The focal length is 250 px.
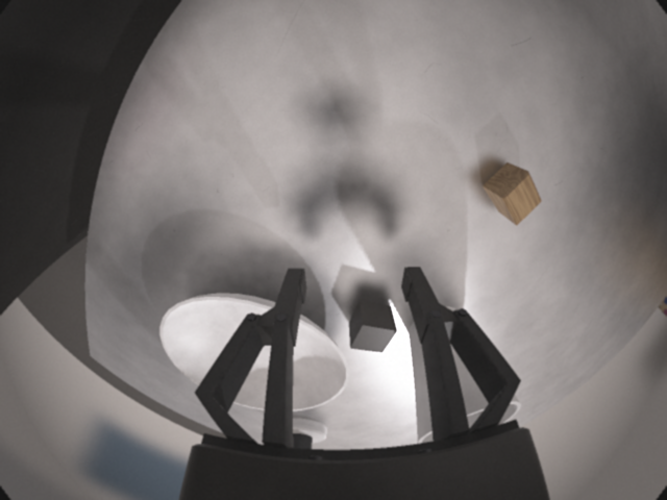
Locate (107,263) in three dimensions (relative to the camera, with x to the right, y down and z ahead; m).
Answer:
(-0.242, 0.014, 0.196)

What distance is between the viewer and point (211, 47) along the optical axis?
4.42 inches

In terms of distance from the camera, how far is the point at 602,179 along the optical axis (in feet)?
0.47

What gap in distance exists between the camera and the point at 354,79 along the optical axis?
0.13 m

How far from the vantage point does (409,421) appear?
1.184 feet

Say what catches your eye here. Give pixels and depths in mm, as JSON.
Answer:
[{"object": "bowl", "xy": [217, 323], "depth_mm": 225}, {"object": "block", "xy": [372, 326], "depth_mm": 187}]

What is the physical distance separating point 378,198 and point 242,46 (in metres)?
0.14

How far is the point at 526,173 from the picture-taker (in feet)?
0.41

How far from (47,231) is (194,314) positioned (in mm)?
491

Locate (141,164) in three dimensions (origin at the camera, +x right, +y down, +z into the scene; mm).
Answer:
(-149, -67, 149)

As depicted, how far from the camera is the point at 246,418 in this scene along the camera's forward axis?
35.9cm

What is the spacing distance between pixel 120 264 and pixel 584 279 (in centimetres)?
53.7

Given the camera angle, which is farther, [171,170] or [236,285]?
[236,285]

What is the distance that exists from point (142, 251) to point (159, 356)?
18.3cm

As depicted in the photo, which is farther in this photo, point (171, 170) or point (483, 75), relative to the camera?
point (171, 170)

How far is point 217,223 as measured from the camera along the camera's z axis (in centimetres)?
17.6

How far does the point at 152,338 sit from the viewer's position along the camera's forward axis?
0.832ft

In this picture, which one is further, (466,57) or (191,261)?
(191,261)
